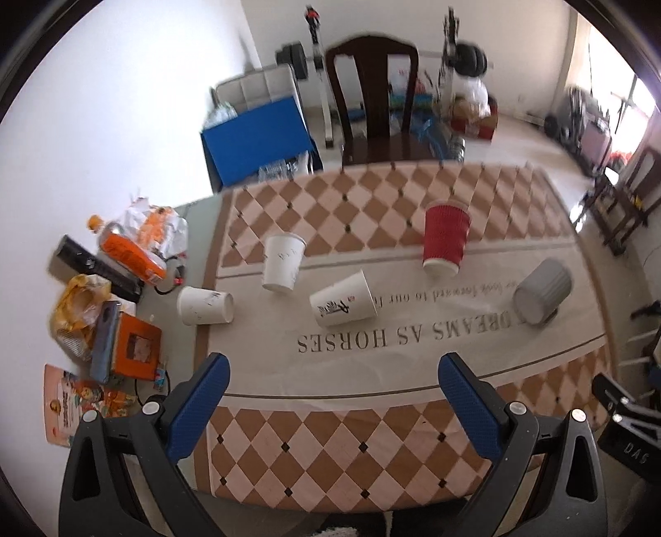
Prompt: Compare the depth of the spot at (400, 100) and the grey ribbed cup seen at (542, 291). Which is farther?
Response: spot at (400, 100)

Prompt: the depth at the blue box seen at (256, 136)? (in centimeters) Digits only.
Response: 94.2

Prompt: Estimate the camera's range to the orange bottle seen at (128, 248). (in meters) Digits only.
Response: 0.393

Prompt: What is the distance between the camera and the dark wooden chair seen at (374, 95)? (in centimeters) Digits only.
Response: 93.1

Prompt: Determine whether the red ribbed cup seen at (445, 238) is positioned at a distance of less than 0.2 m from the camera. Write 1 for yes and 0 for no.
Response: 0

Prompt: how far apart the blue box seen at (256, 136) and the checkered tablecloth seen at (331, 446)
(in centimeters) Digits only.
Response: 111.4

